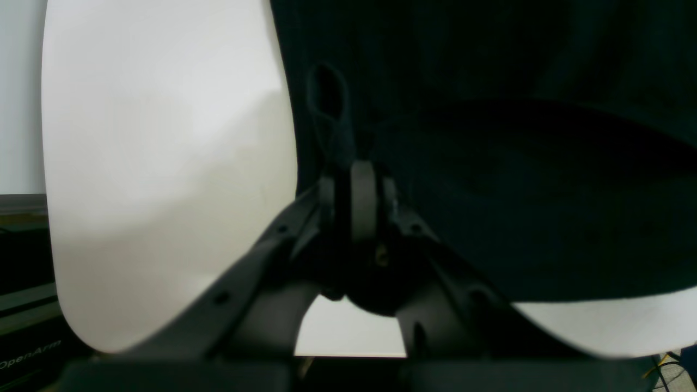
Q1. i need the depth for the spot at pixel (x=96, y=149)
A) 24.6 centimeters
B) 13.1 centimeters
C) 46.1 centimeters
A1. A

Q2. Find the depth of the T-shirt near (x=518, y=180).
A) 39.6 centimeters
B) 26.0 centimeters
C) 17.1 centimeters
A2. C

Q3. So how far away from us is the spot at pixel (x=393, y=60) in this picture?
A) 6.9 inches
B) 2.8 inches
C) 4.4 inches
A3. A

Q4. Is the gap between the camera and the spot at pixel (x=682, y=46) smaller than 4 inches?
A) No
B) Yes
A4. A

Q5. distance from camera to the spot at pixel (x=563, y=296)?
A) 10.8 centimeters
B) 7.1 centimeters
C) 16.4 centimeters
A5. C

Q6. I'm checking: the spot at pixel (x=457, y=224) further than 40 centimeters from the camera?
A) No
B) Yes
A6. A

